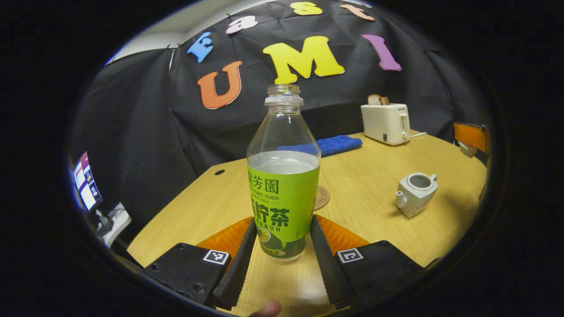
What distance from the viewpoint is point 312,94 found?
1.829ft

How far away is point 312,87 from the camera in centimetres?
54.4

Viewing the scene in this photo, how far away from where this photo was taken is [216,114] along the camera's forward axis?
65.2cm

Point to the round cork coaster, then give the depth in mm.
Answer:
[321,197], 264 mm

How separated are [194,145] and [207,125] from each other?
177mm

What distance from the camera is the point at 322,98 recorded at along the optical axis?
22.00 inches

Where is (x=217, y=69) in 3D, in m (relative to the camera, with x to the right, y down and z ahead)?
(-0.363, -0.591, 0.564)

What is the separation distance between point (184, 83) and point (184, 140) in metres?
0.430

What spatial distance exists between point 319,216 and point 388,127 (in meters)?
0.449

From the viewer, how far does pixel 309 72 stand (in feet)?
1.691

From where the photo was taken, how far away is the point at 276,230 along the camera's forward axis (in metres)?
0.108

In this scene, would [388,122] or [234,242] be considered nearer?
[234,242]

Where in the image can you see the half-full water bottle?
(283,176)

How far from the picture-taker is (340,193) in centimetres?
26.5

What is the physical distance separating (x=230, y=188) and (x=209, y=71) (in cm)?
75.6

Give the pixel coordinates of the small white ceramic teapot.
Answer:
[415, 193]

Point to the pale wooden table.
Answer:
(374, 220)

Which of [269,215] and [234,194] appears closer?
[269,215]

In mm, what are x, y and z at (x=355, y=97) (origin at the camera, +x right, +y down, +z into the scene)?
(356, -357, 546)

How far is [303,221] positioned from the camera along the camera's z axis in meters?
0.110

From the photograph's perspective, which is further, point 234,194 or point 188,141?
point 188,141
